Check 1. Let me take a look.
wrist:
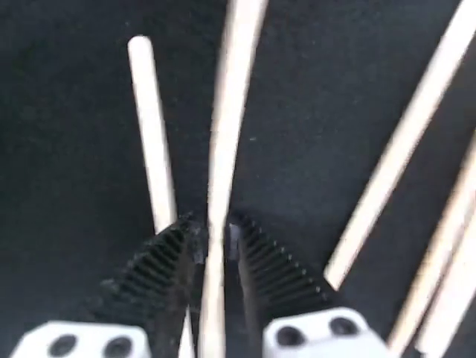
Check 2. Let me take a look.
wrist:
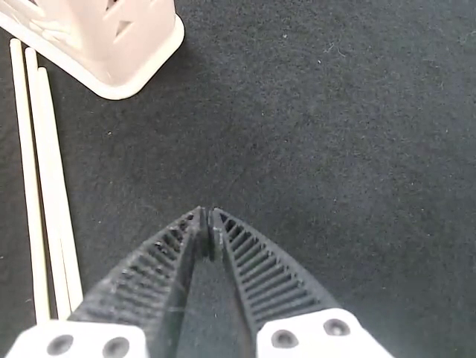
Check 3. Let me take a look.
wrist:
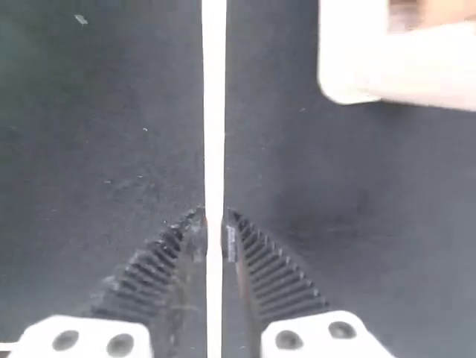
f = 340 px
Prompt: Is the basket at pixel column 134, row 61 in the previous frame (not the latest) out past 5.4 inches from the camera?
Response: yes

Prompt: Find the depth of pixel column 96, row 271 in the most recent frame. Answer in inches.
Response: 8.4 inches

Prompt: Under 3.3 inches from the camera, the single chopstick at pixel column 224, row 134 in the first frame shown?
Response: no

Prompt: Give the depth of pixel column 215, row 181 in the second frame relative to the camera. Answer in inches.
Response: 7.5 inches

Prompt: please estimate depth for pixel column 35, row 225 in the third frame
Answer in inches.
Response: 7.9 inches

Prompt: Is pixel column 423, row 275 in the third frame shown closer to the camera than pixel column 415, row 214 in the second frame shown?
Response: no

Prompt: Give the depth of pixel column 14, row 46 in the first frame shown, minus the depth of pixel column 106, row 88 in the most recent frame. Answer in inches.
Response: -3.4 inches

